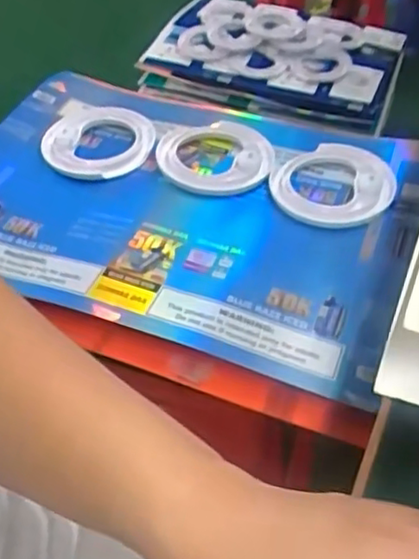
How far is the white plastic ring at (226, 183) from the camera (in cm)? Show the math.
Edge pixels: (155, 158), (274, 158)
True span ≈ 14.0 cm
Apparent span = 274 - 155 = 119 px
Focal length ≈ 660 px
Depth = focal length * true span / apparent span = 660 * 14.0 / 119 = 77.6 cm
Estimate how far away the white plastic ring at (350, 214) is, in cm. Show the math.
Edge pixels: (268, 185), (397, 185)
True span ≈ 14.5 cm
Apparent span = 397 - 268 = 129 px
Depth = focal length * true span / apparent span = 660 * 14.5 / 129 = 74.2 cm
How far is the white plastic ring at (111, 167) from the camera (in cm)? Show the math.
Edge pixels: (40, 142), (154, 144)
True span ≈ 13.9 cm
Apparent span = sqrt((154 - 40)^2 + (144 - 142)^2) = 114 px
Depth = focal length * true span / apparent span = 660 * 13.9 / 114 = 80.5 cm
